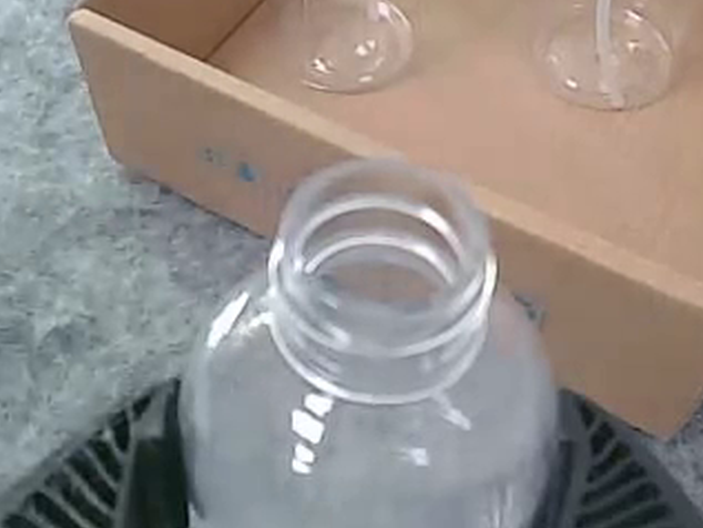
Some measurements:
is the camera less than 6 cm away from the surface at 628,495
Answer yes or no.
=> No.
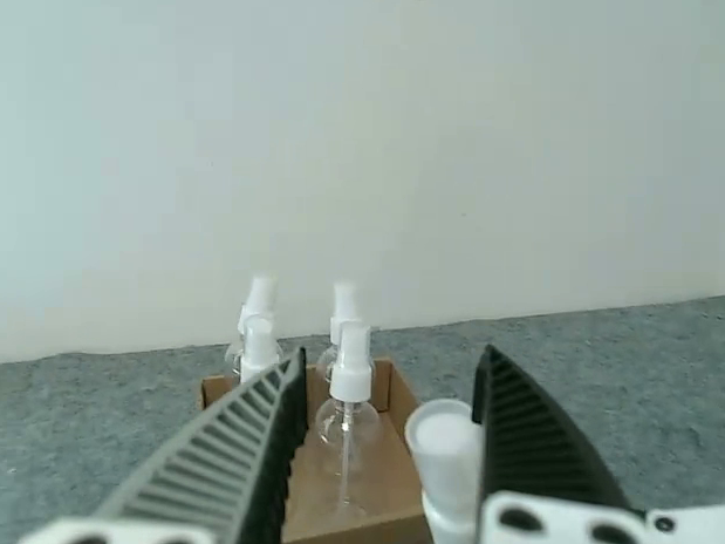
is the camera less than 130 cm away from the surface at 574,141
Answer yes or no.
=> Yes.
